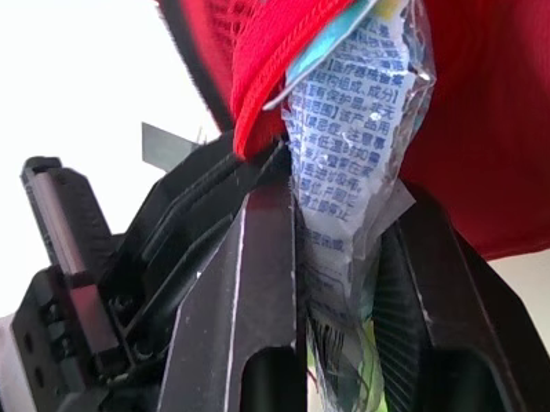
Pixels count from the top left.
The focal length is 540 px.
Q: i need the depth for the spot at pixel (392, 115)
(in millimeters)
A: ~67 millimeters
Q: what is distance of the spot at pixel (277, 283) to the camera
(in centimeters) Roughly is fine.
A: ~6 centimeters
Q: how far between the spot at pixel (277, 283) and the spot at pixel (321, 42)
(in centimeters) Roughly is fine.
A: ~3 centimeters
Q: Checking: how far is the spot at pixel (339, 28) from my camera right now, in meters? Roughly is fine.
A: ~0.07 meters
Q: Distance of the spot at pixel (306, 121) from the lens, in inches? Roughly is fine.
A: ~3 inches
